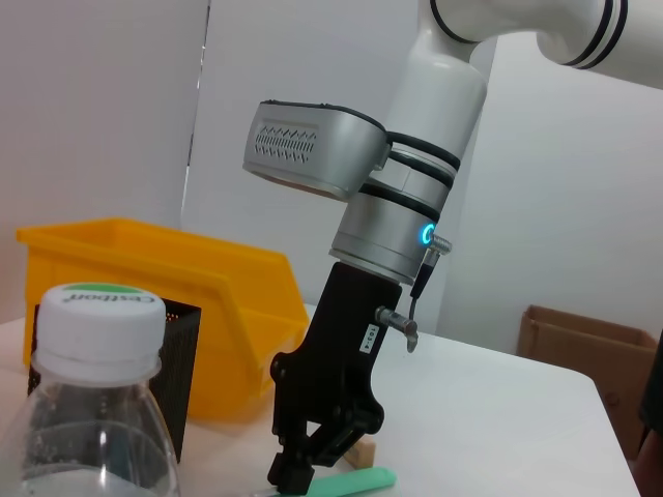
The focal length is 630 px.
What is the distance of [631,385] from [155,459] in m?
2.65

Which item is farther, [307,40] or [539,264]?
[539,264]

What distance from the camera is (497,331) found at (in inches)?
111.16

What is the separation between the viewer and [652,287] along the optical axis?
2.67 meters

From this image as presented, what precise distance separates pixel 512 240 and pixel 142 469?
2704 millimetres

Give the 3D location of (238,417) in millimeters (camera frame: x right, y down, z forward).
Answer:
(-72, 139, 528)

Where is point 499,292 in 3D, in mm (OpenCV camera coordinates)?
(771, 182, 2788)

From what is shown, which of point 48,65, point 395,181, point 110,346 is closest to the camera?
point 110,346

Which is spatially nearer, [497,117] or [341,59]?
[341,59]

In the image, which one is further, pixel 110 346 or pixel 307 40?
pixel 307 40

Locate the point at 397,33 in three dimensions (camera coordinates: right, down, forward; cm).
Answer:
(10.1, -30.2, 87.9)

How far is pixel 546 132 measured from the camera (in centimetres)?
261.1

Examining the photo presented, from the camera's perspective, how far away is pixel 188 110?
0.95 metres

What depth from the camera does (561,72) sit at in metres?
2.56

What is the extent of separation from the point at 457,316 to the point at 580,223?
65.3 centimetres

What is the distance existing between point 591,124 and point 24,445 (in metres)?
2.73

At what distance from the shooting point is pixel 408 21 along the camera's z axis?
0.87m

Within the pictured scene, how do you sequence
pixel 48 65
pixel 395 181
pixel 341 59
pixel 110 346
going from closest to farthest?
pixel 110 346
pixel 395 181
pixel 48 65
pixel 341 59

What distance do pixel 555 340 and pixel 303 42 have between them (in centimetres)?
197.6

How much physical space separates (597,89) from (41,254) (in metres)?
2.51

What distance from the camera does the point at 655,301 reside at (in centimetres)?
267.7

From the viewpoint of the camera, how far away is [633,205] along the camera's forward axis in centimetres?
261.7

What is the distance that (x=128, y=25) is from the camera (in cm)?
75.5
